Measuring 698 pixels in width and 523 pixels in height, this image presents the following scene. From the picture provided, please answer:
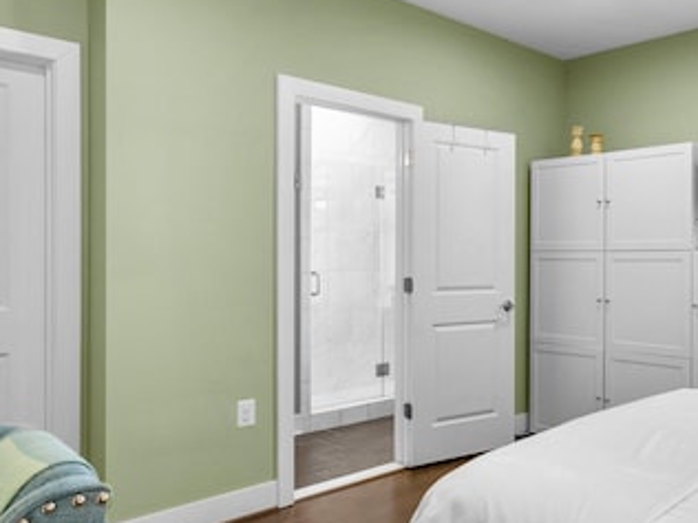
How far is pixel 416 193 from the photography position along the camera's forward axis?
404 cm

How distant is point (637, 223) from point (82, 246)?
298 cm

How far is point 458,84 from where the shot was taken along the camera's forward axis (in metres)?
4.37

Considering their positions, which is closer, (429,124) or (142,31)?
(142,31)

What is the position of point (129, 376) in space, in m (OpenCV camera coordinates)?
(-0.89, 0.48, 3.16)

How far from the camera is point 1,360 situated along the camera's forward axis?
3.14 meters

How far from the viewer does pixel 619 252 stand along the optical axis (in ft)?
13.5

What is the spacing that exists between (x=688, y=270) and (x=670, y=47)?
1.59 metres

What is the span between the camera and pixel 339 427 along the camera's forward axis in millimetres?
5438

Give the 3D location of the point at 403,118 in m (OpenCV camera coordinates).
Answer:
(0.33, -0.84, 4.05)

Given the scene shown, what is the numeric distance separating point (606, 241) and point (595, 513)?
3117 millimetres

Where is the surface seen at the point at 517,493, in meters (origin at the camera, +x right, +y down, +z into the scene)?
(0.38, 0.53, 1.51)

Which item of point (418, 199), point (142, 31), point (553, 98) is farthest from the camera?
point (553, 98)

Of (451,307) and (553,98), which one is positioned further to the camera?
(553,98)

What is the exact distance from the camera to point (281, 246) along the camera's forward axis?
3589mm

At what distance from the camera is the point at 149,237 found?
127 inches

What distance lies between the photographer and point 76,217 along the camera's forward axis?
10.6ft

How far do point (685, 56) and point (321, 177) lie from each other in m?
2.81

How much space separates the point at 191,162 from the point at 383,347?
294cm

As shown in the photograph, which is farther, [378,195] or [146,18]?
[378,195]

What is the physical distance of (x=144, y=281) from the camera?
321cm

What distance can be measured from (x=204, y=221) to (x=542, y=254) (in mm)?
2349

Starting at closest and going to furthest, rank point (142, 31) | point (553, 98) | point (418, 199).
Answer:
point (142, 31)
point (418, 199)
point (553, 98)
